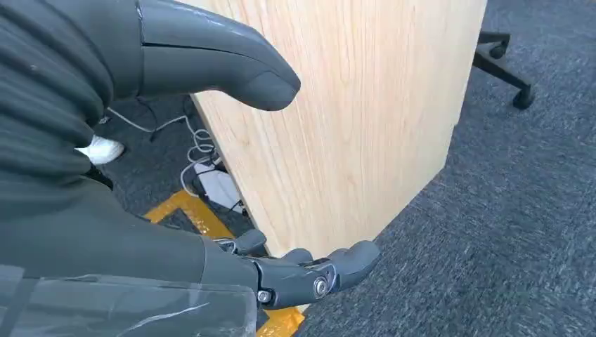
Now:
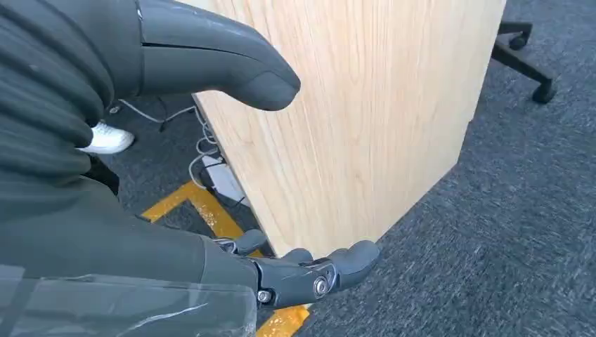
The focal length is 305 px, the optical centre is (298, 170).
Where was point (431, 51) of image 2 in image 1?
[417, 57]
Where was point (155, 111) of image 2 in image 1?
[145, 121]
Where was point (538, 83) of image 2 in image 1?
[518, 90]
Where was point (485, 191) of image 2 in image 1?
[472, 192]
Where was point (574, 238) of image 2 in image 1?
[558, 235]
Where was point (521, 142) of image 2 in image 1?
[504, 145]
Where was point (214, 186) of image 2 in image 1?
[205, 193]
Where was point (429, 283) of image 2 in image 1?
[421, 283]
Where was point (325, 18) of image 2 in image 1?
[316, 23]
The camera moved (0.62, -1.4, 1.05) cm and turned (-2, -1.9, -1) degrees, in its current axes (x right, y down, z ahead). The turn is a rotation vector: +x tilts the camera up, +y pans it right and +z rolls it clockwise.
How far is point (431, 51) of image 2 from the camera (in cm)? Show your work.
Same point in image 1: (417, 57)
Lens distortion: small
Without the rotation = (417, 57) rotated by (2, 1.9, 1) degrees = (433, 45)
Parallax in y = 45 - 51 = -6 px, too small to triangulate
Estimated depth ~ 47.0 cm
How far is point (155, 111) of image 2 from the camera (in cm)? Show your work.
Same point in image 1: (145, 121)
Lens distortion: small
Without the rotation = (145, 121) rotated by (2, 1.9, 1) degrees = (157, 108)
Parallax in y = 108 - 111 = -3 px, too small to triangulate
Estimated depth ~ 127.8 cm
